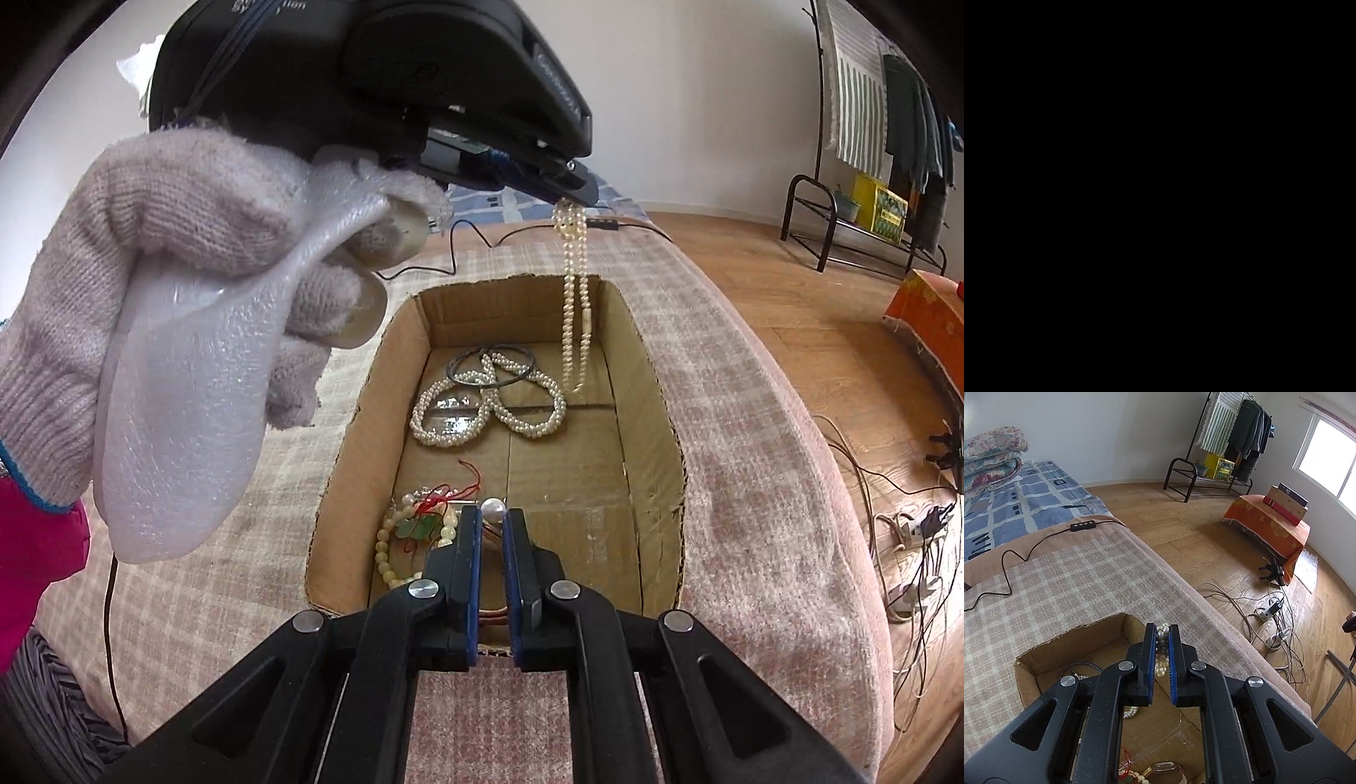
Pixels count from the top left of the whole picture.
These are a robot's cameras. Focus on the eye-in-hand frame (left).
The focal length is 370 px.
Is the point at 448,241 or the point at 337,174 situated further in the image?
the point at 448,241

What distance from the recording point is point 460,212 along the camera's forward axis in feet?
2.285

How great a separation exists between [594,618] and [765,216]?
2241 millimetres

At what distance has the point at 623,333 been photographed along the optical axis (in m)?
0.243

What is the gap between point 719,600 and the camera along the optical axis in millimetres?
160

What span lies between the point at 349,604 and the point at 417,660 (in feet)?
0.438

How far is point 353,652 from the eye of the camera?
62 millimetres

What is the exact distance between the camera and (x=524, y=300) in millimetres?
298

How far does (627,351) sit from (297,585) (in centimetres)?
27.3

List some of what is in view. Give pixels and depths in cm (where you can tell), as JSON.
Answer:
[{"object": "cardboard box", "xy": [653, 385], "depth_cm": 19.3}, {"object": "dangling pearl necklace", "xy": [575, 315]}]

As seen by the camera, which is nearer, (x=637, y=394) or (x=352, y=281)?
(x=352, y=281)

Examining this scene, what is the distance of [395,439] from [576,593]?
0.199m

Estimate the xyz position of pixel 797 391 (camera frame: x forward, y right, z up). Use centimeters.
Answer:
(64.2, 73.3, 6.6)

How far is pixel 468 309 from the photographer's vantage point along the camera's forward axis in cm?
30.8

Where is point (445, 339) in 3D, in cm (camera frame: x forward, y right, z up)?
(32.7, -3.6, 7.2)

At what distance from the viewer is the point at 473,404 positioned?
27.9 centimetres

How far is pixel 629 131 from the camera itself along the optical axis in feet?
3.819

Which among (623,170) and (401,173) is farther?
(623,170)
